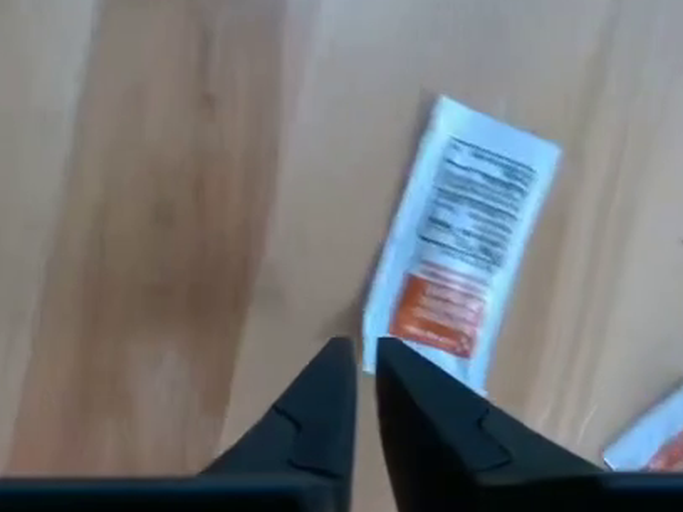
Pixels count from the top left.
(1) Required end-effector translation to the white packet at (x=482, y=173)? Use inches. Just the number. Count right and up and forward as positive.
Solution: 1.1, 1.2, 1.3
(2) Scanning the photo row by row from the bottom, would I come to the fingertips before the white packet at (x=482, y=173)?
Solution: yes
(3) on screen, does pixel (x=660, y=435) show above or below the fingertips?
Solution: below
